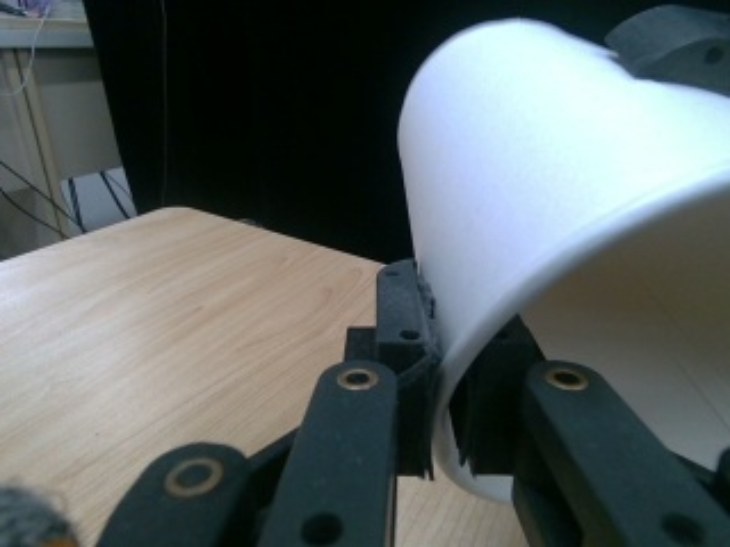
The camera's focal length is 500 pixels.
The cup at (626,215) sits 2.3 inches from the camera.
The picture puts the spot at (334,208) at a depth of 50.5 inches.
Checking the spot at (90,336) against the spot at (480,290), the farther from the camera turns out to be the spot at (90,336).
Of the tabletop at (158,331) and the spot at (352,69), the one farther from the camera is the spot at (352,69).
From the lens, the spot at (299,217) is about 53.6 inches away.
Along the camera's viewing axis, the spot at (669,60) is 3.2 inches out.
In this image, the depth of the spot at (692,279) is roughly 5.7 inches.
